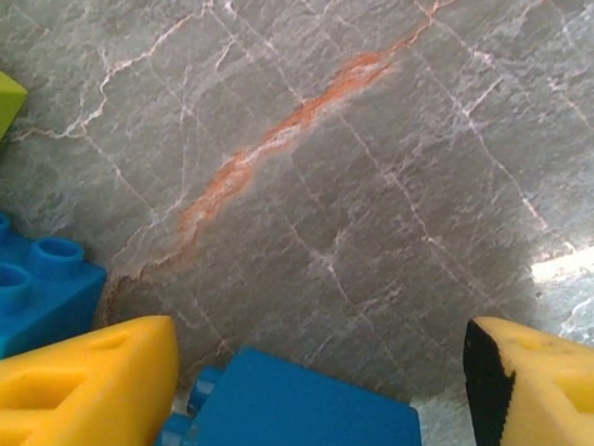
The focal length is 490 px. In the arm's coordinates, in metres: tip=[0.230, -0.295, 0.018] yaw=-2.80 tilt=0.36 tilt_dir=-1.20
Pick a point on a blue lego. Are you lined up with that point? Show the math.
Blue lego: pixel (300, 415)
Where the gripper would land: (324, 329)
Gap right in the picture ≈ -0.004 m
Gap up in the picture ≈ -0.008 m
Picture right, in the arm's axes = (cos(yaw), sin(yaw)) = (cos(-2.80), sin(-2.80)) = (-0.942, -0.335)
Picture up, in the arm's axes = (-sin(yaw), cos(yaw)) = (0.335, -0.942)
Move = gap right * picture right + gap up * picture up = -0.004 * (-0.942, -0.335) + (-0.008) * (0.335, -0.942) = (0.001, 0.009) m
Goal = tip + move = (0.230, -0.295) + (0.001, 0.009) = (0.231, -0.286) m
Distance to move = sqrt(0.001^2 + 0.009^2) = 0.009 m
Lined up (within 0.02 m)? 0.009 < 0.02, so yes
